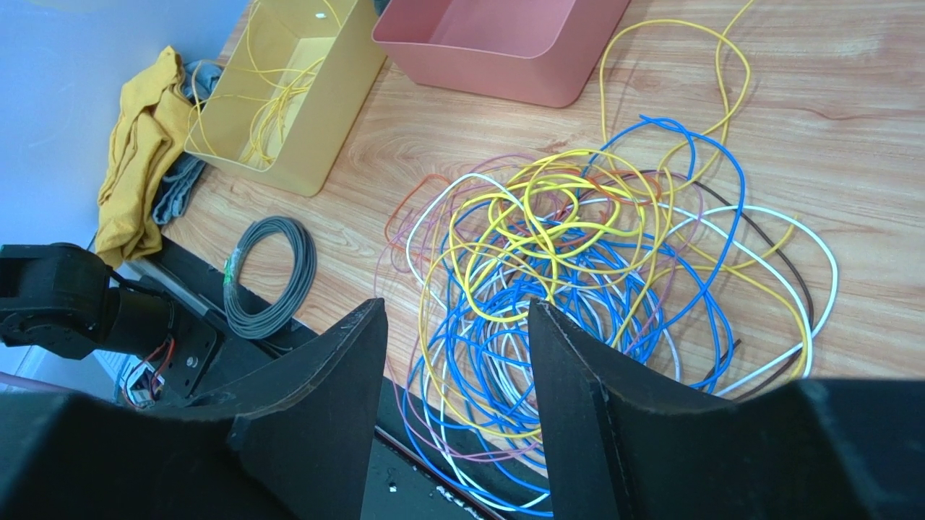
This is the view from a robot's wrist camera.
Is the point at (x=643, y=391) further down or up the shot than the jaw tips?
In the shot, the point at (x=643, y=391) appears further down.
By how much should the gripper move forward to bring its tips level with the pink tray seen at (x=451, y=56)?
Close to 25.9 cm.
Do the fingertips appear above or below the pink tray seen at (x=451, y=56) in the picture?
The fingertips appear below the pink tray seen at (x=451, y=56) in the picture.
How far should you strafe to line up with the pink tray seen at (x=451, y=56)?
0.4 cm to the left.
